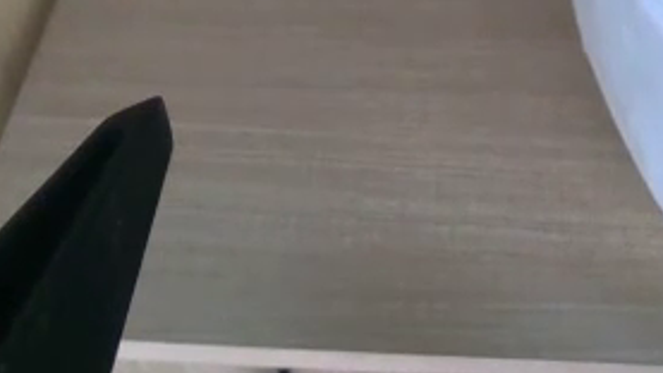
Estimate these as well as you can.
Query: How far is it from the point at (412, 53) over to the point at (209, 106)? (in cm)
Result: Approx. 12.7 centimeters.
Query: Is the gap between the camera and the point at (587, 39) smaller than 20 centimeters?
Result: No.
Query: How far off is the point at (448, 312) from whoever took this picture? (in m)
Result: Approx. 0.399 meters.
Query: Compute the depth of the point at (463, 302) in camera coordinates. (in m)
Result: Approx. 0.401 meters.
